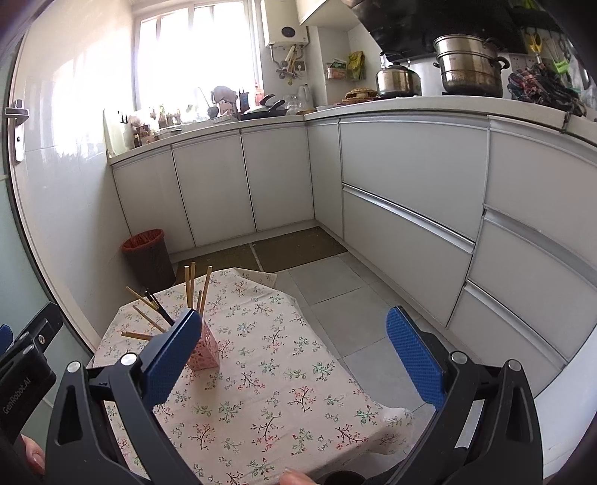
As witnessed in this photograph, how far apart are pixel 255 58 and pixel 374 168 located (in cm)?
155.7

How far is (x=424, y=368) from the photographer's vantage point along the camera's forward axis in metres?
0.07

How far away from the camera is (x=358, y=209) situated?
102.2cm

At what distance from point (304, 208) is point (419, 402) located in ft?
4.21

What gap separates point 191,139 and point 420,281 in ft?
4.25

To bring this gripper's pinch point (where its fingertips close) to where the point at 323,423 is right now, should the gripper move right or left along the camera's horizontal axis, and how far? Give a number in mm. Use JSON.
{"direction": "right", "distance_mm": 48}

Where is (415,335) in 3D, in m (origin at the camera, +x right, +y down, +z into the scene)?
(0.052, 0.038, 0.084)

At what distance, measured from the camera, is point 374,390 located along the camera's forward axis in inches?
22.49

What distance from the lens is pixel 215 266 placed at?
4.257 ft

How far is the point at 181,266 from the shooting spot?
1.33 metres

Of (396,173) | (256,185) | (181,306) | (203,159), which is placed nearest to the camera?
(181,306)

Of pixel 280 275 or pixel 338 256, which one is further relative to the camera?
pixel 338 256

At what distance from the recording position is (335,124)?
3.175 feet

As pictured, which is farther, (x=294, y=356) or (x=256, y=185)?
(x=256, y=185)

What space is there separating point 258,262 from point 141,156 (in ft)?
3.05

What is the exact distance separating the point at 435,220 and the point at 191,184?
1211mm

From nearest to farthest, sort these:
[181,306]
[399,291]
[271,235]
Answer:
[181,306]
[399,291]
[271,235]

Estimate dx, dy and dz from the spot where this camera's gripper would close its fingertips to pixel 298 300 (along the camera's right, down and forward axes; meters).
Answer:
(0.016, 0.198, 0.866)

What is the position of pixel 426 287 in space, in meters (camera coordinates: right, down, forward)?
(0.457, 0.140, 0.695)

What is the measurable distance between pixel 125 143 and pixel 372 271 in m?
1.76

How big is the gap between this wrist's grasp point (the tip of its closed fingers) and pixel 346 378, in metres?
0.35

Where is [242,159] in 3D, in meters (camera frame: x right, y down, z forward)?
(-0.302, -0.501, 1.239)

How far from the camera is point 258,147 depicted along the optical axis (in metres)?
1.24

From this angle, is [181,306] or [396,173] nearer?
[181,306]

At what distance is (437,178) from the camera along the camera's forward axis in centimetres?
54.3

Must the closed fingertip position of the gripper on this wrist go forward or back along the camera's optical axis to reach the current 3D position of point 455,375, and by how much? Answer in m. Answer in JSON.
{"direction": "back", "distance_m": 0.073}

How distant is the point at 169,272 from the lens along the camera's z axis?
1156 millimetres
